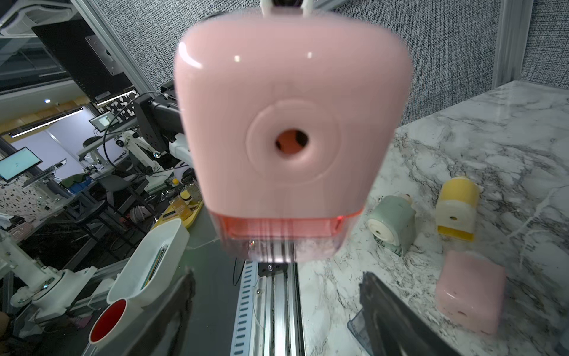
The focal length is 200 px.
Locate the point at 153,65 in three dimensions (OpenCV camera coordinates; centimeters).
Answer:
(-38.4, -31.3, 61.9)

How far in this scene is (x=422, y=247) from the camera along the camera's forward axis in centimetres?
35.7

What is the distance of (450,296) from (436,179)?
11.45 inches

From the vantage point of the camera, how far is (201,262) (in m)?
0.581

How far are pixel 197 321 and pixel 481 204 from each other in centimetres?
61.8

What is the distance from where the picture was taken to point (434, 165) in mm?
479

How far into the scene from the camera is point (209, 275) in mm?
532

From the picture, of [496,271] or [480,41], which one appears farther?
[480,41]

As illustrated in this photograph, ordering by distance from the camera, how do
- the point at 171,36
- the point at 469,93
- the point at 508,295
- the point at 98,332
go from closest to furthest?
the point at 508,295 → the point at 98,332 → the point at 171,36 → the point at 469,93

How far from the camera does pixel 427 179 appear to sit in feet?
1.503

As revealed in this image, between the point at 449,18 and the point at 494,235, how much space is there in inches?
22.83

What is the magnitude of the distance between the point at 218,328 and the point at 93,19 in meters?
0.803

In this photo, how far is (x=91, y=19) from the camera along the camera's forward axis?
1.786 ft

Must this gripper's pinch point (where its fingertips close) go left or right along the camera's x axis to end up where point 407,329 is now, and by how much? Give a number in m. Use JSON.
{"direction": "right", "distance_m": 0.045}

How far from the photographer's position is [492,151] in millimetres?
439

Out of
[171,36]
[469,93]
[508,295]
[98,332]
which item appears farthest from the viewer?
[469,93]

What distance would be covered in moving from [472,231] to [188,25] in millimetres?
782

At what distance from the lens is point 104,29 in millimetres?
561

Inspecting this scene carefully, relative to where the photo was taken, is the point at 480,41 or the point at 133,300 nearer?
the point at 133,300

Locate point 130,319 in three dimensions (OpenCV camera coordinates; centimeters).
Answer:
(-33.2, 30.9, 45.0)

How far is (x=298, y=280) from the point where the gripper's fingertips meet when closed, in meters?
0.360

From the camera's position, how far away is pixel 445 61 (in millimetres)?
618

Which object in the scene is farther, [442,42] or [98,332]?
[442,42]

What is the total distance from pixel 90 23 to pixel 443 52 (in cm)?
103.1

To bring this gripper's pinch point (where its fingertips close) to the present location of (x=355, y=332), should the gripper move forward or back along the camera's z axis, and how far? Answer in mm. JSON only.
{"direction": "forward", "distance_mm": 210}

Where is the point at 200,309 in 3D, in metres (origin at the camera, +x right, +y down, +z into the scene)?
(-0.178, 0.297, 0.463)

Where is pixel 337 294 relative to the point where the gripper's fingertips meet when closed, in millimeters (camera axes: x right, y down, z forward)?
(109, 154, 265)
